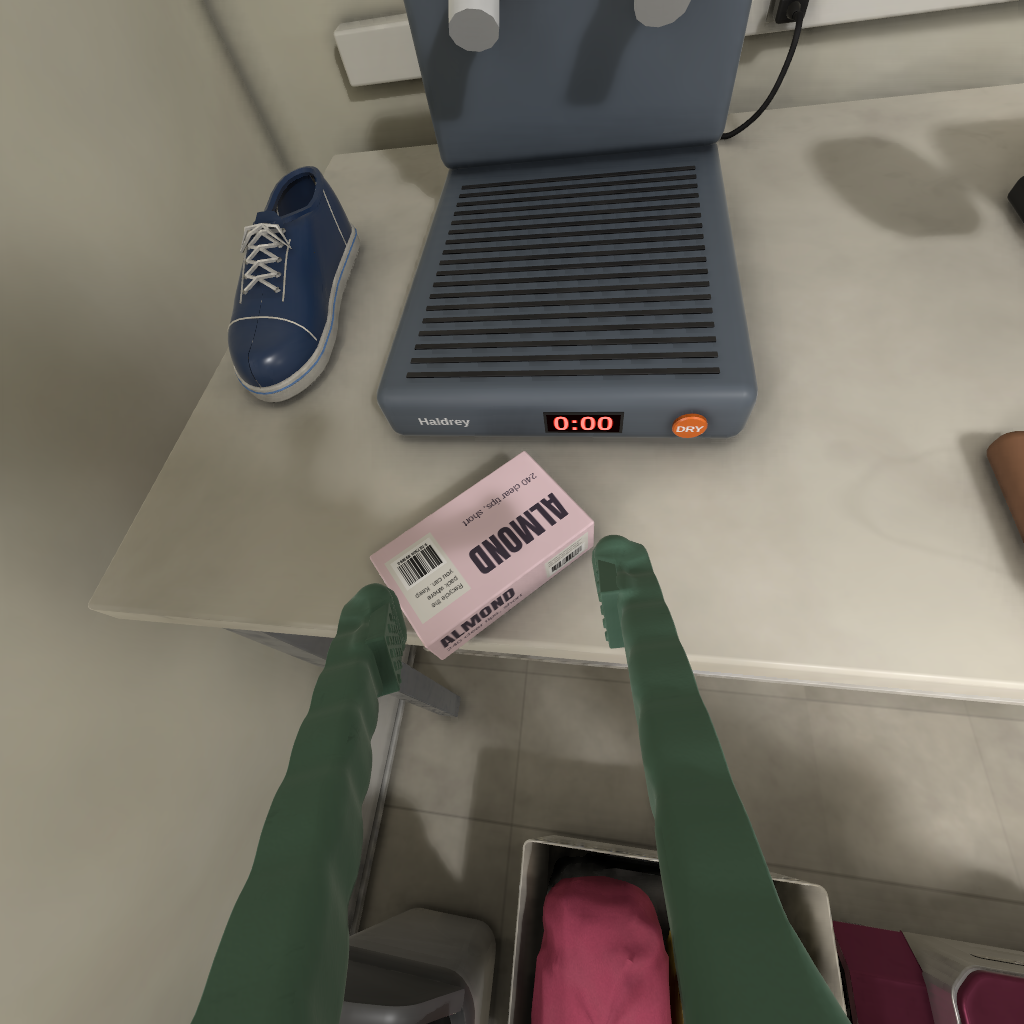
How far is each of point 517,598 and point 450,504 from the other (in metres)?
0.072

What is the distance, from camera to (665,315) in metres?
0.333

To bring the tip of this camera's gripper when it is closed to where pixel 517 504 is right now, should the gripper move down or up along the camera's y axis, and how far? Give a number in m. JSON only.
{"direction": "up", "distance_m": 0.034}

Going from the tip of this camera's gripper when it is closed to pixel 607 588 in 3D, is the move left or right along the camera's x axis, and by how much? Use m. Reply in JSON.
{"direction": "right", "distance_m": 0.032}

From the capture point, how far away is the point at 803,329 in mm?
374

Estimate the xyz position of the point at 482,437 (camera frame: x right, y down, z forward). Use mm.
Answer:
(-23, -57, 367)

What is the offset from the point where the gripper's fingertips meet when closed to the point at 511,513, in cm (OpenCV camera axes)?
(0.5, -2.8, 12.0)

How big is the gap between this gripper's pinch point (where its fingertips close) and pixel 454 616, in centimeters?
10.1

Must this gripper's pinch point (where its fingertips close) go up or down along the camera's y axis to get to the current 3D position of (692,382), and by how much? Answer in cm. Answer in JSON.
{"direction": "up", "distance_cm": 11.1}

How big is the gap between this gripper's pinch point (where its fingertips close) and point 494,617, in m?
0.124

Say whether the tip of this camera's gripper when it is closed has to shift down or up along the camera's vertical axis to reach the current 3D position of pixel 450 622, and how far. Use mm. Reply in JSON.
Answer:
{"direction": "down", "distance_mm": 32}

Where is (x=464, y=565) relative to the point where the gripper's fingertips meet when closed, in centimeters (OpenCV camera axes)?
(-2.3, 0.2, 10.7)

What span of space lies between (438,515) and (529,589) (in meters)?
0.073

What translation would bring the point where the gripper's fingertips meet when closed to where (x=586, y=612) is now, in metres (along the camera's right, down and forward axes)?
(0.050, 0.032, 0.119)

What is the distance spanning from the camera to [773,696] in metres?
1.034

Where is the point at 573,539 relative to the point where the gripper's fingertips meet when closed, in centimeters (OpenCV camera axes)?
(4.1, -1.3, 10.8)

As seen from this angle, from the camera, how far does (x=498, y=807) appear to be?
100.5 centimetres

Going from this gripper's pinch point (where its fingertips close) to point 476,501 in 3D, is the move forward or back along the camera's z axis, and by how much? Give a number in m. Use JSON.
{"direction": "forward", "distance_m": 0.127}

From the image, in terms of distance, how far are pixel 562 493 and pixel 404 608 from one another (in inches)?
4.55

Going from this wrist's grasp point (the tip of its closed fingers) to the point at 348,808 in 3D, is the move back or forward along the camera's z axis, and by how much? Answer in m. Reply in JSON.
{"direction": "back", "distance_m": 0.089}
